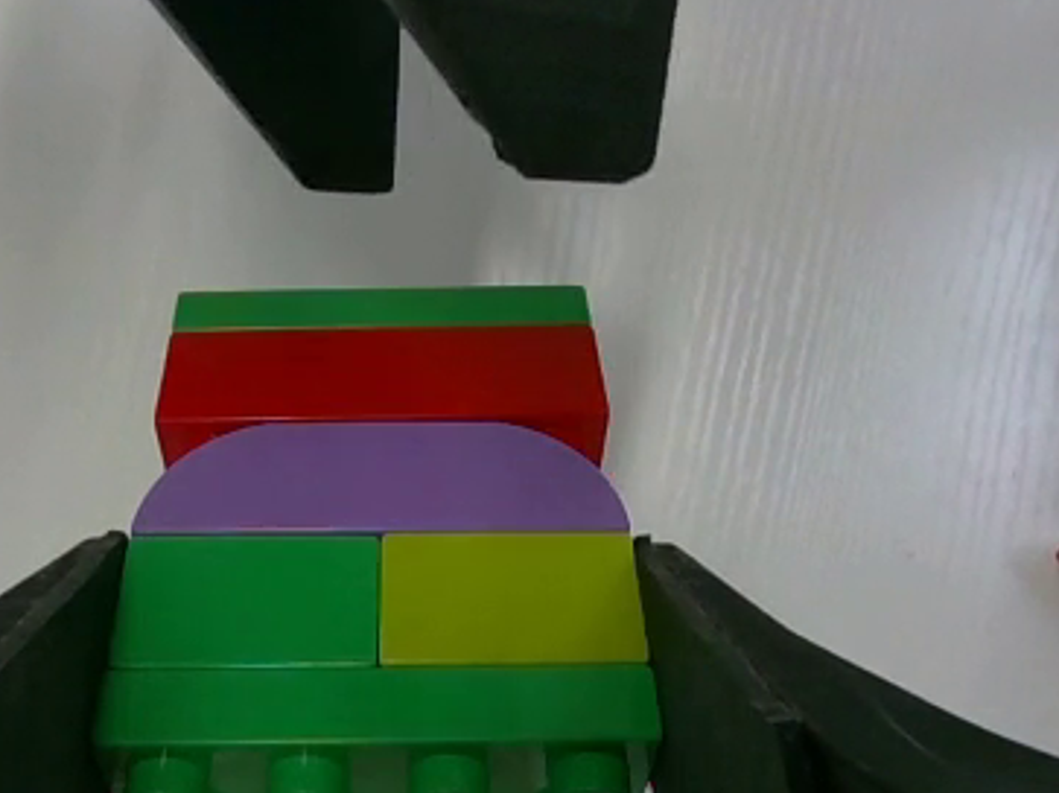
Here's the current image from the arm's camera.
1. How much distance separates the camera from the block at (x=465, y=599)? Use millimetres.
The camera is 135 millimetres from the block at (x=465, y=599).
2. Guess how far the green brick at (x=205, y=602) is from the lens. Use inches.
The green brick at (x=205, y=602) sits about 5.3 inches away.
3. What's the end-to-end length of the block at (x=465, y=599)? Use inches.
around 1.2 inches
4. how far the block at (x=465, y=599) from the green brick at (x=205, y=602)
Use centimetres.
Roughly 3.1 centimetres.
